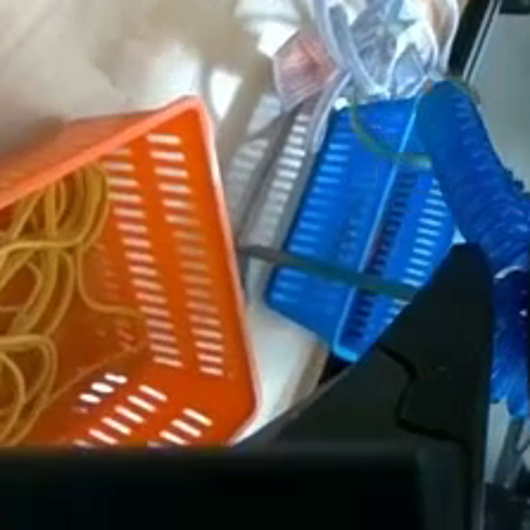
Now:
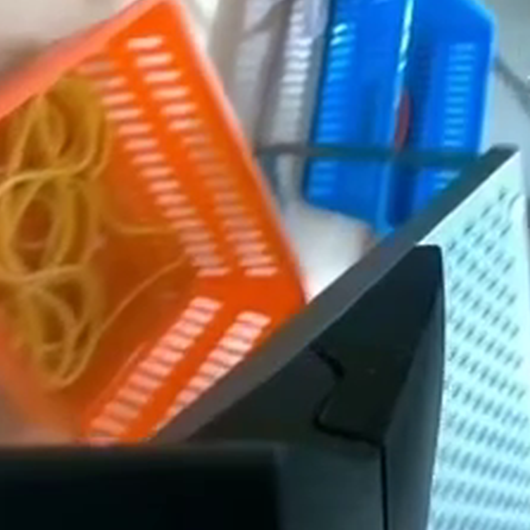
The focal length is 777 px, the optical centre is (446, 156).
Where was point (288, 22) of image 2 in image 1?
[289, 132]
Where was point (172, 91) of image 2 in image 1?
[176, 187]
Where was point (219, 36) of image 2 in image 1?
[225, 137]
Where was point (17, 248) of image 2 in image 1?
out of view
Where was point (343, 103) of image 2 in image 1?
[323, 218]
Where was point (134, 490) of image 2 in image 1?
on the gripper
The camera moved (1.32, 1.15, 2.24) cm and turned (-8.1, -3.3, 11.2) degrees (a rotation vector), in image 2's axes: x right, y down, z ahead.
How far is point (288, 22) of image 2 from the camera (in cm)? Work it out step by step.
Same point in image 1: (289, 132)
Lens distortion: small
With the camera's turn undone = (289, 132) rotated by (8.1, 3.3, -11.2) degrees = (321, 49)
Disparity in x = 321 - 288 = 33 px
Pixels from centre = 321 - 446 = -125 px
Depth = (focal length * move right - pixels from centre * move ahead) / disparity = (777 * 1.32 - (-125) * 2.24) / 33 = (1025.64 - (-280)) / 33 = 1305.64 / 33 = 39.6 cm
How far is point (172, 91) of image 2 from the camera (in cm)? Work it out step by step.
Same point in image 1: (176, 187)
Lens distortion: small
With the camera's turn undone = (176, 187) rotated by (8.1, 3.3, -11.2) degrees = (225, 125)
Disparity in x = 225 - 172 = 53 px
Pixels from centre = 225 - 446 = -221 px
Depth = (focal length * move right - pixels from centre * move ahead) / disparity = (777 * 1.32 - (-221) * 2.24) / 53 = (1025.64 - (-495.04)) / 53 = 1520.68 / 53 = 28.7 cm
